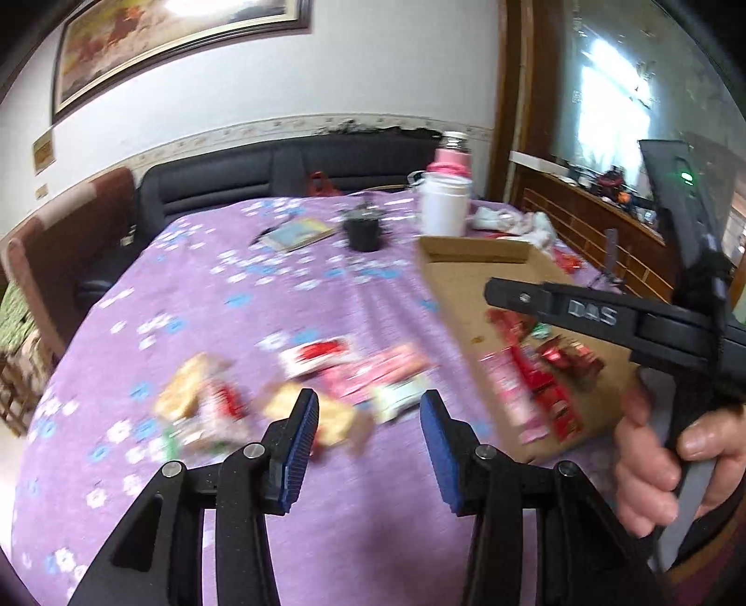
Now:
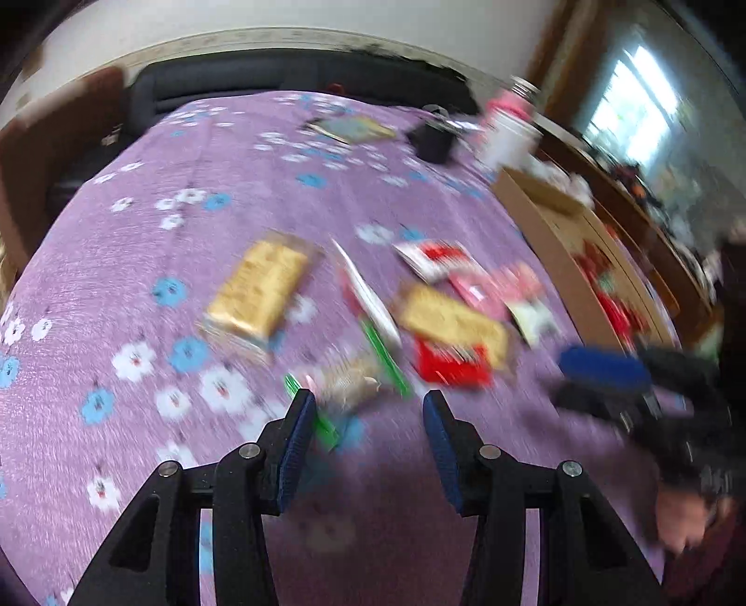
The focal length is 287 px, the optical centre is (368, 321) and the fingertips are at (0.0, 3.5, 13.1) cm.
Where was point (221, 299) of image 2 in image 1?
[162, 397]
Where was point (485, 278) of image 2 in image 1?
[353, 367]
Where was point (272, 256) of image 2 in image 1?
[192, 369]
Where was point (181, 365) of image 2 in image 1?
[143, 434]
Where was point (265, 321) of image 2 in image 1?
[181, 411]
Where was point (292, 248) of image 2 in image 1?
[205, 363]
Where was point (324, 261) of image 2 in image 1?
[225, 370]
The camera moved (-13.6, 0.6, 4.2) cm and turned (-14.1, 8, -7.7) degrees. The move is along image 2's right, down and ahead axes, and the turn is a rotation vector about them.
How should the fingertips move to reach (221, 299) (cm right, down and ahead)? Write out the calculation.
Same point in image 1: (162, 397)
Lens distortion: too large to triangulate
Depth by eye ≈ 13.7 cm
Right of the camera ≈ -7.7 cm
Down from the camera ≈ -1.2 cm
From the fingertips = (right, down, depth) − fingertips = (-7.7, -1.2, 13.7) − (0.0, 3.5, 13.1) = (-7.7, -4.7, 0.6) cm
Would closing now pinch that exact spot? no
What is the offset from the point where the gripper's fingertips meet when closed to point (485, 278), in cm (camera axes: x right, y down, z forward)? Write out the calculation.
Same point in image 1: (353, 367)
Lens distortion: small
With the camera's turn undone = (353, 367) rotated by (14.1, -8, 7.7) degrees = (311, 291)
Shift in x = 311 − 485 = -174 px
Pixels from centre = 311 − 368 = -57 px
Depth = (focal length × move right − pixels from centre × move ahead) / shift = (287 × (-13.6) − (-57) × 4.2) / (-174) = (-3903.2 − (-239.4)) / (-174) = -3663.8 / (-174) = 21.1 cm
Right of the camera ≈ 9.2 cm
Down from the camera ≈ -3.4 cm
From the fingertips = (right, down, depth) − fingertips = (9.2, -3.4, 21.1) − (0.0, 3.5, 13.1) = (9.2, -6.9, 8.0) cm
Would closing now pinch that exact spot? no
